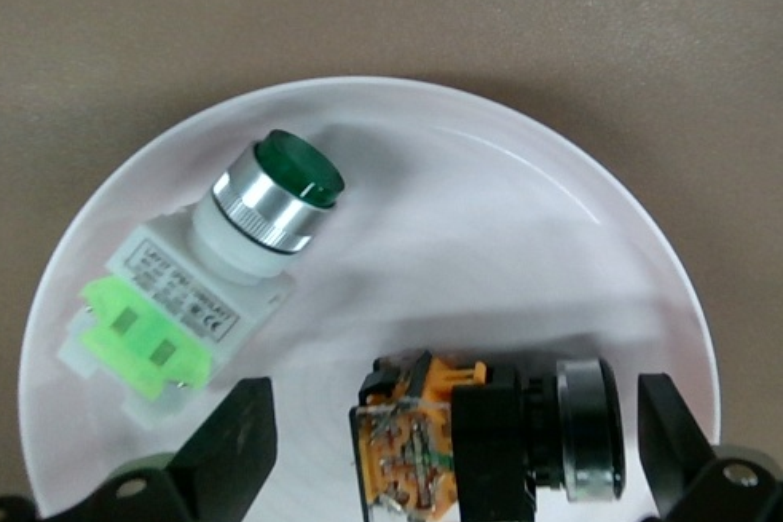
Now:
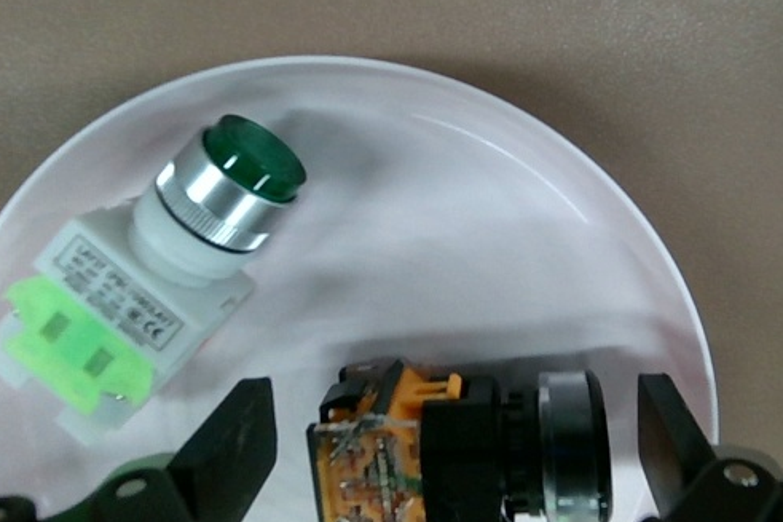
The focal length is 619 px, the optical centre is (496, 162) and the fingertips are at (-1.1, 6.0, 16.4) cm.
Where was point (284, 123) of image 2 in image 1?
[323, 137]
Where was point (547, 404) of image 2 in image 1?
[565, 388]
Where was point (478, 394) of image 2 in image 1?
[501, 381]
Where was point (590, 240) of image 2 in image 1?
[601, 239]
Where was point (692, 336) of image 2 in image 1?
[695, 324]
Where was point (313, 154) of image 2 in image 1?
[349, 164]
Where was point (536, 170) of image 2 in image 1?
[551, 175]
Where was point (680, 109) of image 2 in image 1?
[680, 119]
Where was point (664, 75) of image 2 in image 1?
[665, 89]
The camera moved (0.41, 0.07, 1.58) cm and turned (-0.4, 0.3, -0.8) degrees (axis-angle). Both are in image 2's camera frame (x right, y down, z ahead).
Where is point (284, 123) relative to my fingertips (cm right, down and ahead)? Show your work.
Match in image 1: (323, 137)
Lens distortion: small
Corrected for the turn = (323, 137) rotated by (0.4, -0.3, 0.8) degrees = (320, 130)
Parallax in x = 320 − 284 = 36 px
Pixels from centre = 320 − 496 = -176 px
Depth = (focal length × move right − pixels from centre × move ahead) ÷ parallax = (619 × 0.41 − (-176) × 1.58) ÷ 36 = (253.79 − (-278.08)) ÷ 36 = 531.87 ÷ 36 = 14.8 cm
Right of the camera = (x − centre x) × depth ÷ focal length = (284 − 496) × 14.8 ÷ 619 = -5.1 cm
Down from the camera = (y − centre y) × depth ÷ focal length = (123 − 162) × 14.8 ÷ 619 = -0.9 cm
Offset = (right, down, depth) − fingertips = (-5.1, -0.9, 14.8) − (-1.1, 6.0, 16.4) = (-4.0, -6.9, -1.6) cm
Is that point where the fingertips would close? no
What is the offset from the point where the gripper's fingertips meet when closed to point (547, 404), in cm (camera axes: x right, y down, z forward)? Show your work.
Match in image 1: (565, 388)
Lens distortion: small
Corrected for the turn = (565, 388) rotated by (0.4, -0.3, 0.8) degrees = (558, 384)
Parallax in y = 384 − 404 = -20 px
Pixels from centre = 384 − 162 = 222 px
Depth = (focal length × move down − pixels from centre × move ahead) ÷ parallax = (619 × 0.07 − 222 × 1.58) ÷ (-20) = (43.33 − 350.76) ÷ (-20) = -307.43 ÷ (-20) = 15.4 cm
Right of the camera = (x − centre x) × depth ÷ focal length = (547 − 496) × 15.4 ÷ 619 = 1.3 cm
Down from the camera = (y − centre y) × depth ÷ focal length = (404 − 162) × 15.4 ÷ 619 = 6.0 cm
Offset = (right, down, depth) − fingertips = (1.3, 6.0, 15.4) − (-1.1, 6.0, 16.4) = (2.4, 0.0, -1.0) cm
Is that point where the fingertips would close? maybe
